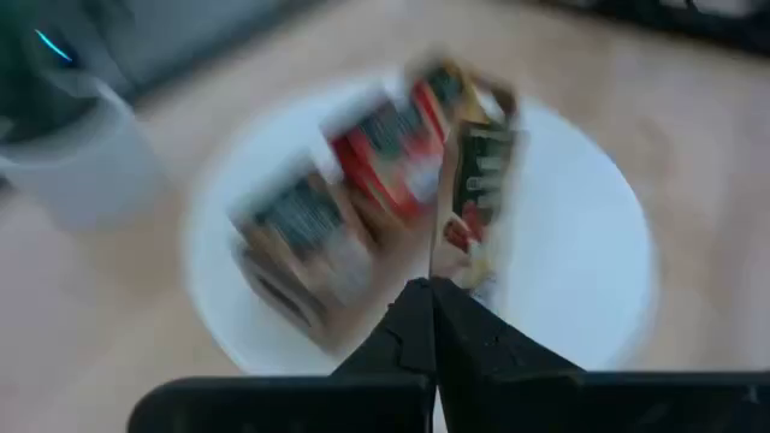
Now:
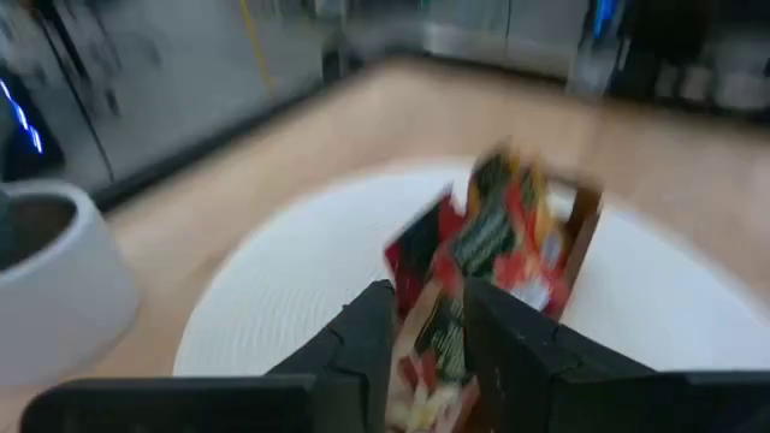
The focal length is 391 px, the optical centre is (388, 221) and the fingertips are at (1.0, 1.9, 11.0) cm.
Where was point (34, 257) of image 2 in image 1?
[74, 142]
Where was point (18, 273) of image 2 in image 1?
[64, 160]
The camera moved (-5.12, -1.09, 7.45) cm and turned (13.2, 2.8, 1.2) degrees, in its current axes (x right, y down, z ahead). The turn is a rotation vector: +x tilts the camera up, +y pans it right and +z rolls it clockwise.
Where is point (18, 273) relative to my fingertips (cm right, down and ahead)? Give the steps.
In image 1: (64, 160)
Lens distortion: too large to triangulate
Estimated depth ≈ 18.7 cm
Right of the camera ≈ -17.9 cm
Down from the camera ≈ 2.5 cm
Offset = (right, down, depth) - fingertips = (-17.9, 2.5, 18.7) - (1.0, 1.9, 11.0) = (-18.9, 0.6, 7.7) cm
If I closed now, would that point be between the fingertips? no
